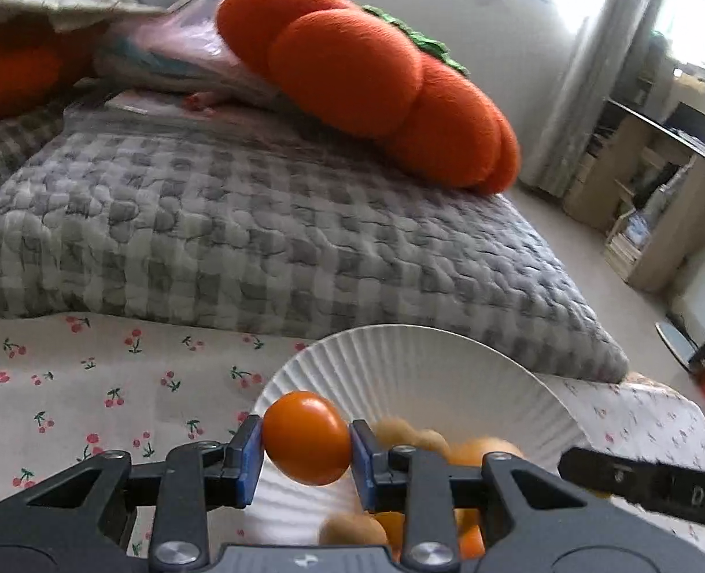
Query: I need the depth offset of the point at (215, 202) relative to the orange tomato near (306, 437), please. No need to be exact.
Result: 140 millimetres.
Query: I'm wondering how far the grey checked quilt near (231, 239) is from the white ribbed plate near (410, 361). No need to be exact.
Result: 134 millimetres.
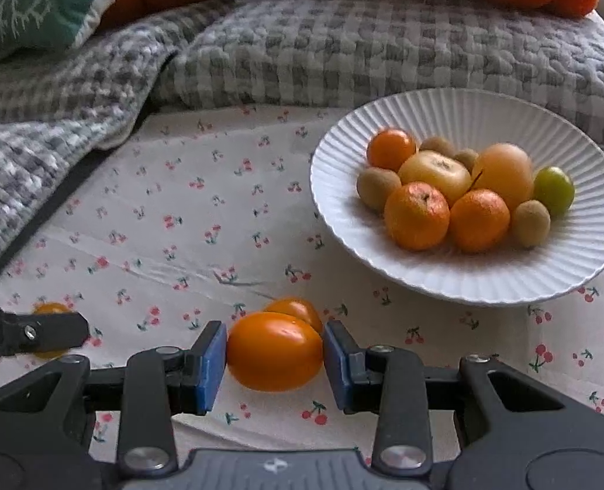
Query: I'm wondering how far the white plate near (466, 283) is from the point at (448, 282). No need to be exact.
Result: 11 millimetres.
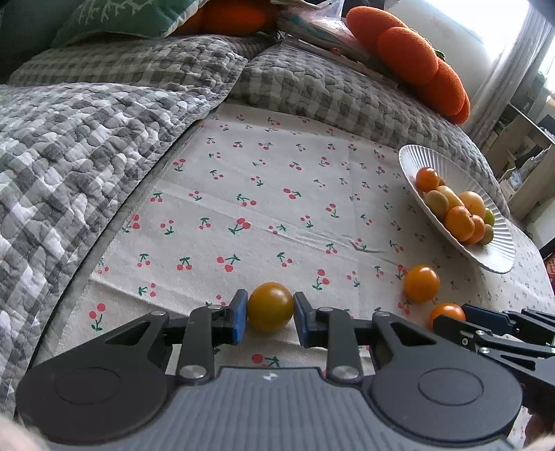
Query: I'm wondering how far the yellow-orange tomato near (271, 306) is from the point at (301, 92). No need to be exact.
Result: 306 millimetres.
